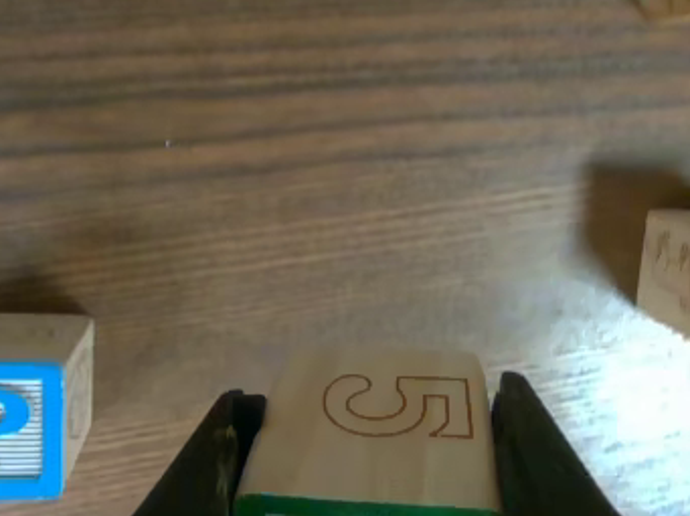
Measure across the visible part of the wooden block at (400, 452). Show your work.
True size ≈ 2.9 cm
Opposite edges: (249, 452), (494, 452)
Size in the image = 494 - 249 = 245 px
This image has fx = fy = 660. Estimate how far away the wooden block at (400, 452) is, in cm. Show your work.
Distance from the camera = focal length × true size / size in the image = 660 × 2.9 / 245 = 7.8 cm
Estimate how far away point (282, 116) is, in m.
0.165
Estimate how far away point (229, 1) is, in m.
0.159
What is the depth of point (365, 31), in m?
0.165
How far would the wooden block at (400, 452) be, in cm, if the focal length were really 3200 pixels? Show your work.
Distance from the camera = focal length × true size / size in the image = 3200 × 2.9 / 245 = 37.9 cm
